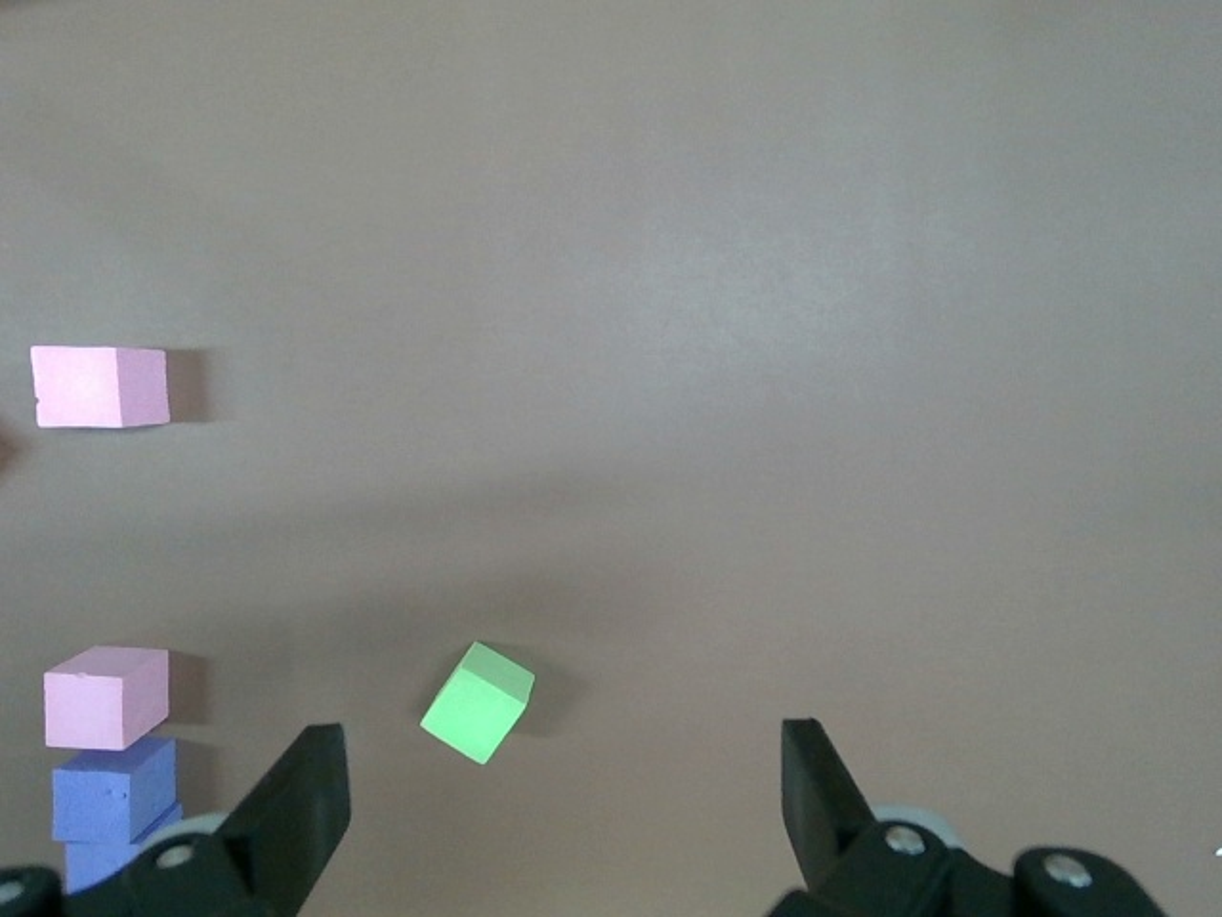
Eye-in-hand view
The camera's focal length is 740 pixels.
**Question:** The purple block at x=107, y=793 stays where it is. Does the green block at x=478, y=707 need to be moved left or right to reach it?
**Answer:** Left

**Question:** In which direction, left or right, would the pink block at x=107, y=696 need to slide to be horizontally centred in this wrist-camera image?
**Answer:** Right

**Question:** width of the green block at x=478, y=707 more than 3 centimeters? (Y/N)
**Answer:** Y

